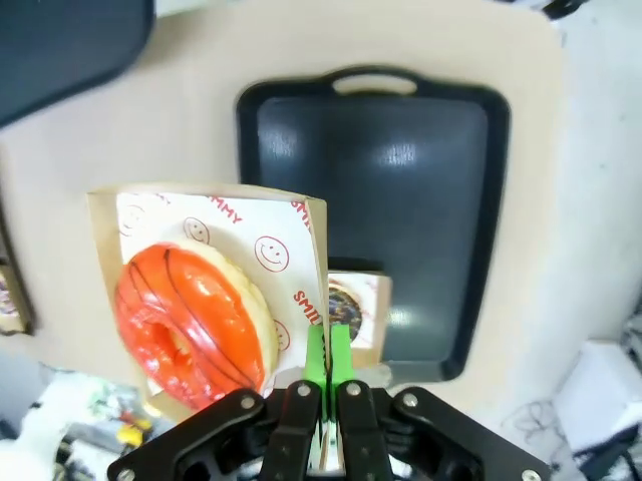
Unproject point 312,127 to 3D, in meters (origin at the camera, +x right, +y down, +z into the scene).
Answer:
(-0.014, -0.129, 0.372)

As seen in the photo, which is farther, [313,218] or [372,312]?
[372,312]

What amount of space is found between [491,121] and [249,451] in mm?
376

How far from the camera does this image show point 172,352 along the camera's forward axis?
0.506 ft

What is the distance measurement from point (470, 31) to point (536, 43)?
78mm

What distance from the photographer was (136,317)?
148 mm

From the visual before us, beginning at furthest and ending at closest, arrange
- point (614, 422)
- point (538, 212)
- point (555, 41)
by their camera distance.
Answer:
point (614, 422) → point (538, 212) → point (555, 41)

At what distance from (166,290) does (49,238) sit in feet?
1.64

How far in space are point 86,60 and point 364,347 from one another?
447 mm

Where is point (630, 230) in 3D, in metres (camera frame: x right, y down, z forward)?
(1.377, -0.081, 1.234)

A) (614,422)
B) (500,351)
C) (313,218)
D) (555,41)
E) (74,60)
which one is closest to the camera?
(313,218)

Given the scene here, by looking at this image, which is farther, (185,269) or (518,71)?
(518,71)

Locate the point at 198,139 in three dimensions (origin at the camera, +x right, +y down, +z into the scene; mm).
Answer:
(-145, -124, 385)

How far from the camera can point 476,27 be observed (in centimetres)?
30.4

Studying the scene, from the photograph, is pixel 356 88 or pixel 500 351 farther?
pixel 500 351

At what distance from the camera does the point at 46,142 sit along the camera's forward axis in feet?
1.30

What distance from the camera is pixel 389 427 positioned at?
0.09 meters

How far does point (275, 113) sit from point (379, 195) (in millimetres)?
145

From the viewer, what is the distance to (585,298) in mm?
1389

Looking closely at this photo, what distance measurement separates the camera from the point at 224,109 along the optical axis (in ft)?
1.21

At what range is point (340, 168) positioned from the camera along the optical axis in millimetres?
387

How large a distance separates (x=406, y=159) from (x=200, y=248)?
28.4 cm

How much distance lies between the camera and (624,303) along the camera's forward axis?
1382 mm
